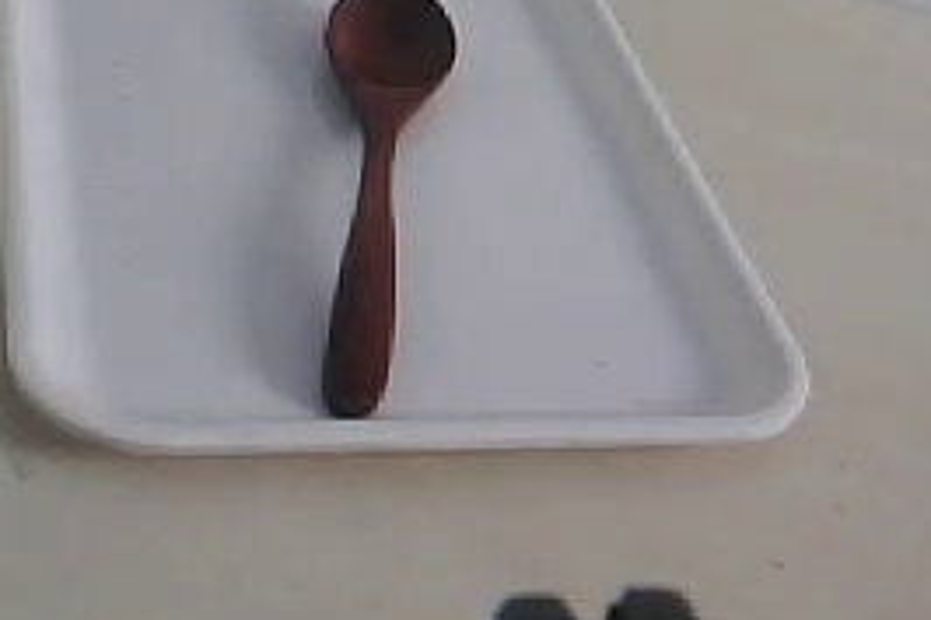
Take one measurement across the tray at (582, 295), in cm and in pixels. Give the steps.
Physical size ≈ 19.8 cm
Edge pixels: (1, 168), (694, 168)
Size in pixels = 694 - 1 = 693 px
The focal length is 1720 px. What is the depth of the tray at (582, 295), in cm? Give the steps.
Distance = focal length × physical size / size in pixels = 1720 × 19.8 / 693 = 49.1 cm
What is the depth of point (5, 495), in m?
0.36
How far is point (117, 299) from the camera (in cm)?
41.6
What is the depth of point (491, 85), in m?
0.55
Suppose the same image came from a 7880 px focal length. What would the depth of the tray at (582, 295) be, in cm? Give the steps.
Distance = focal length × physical size / size in pixels = 7880 × 19.8 / 693 = 225.1 cm
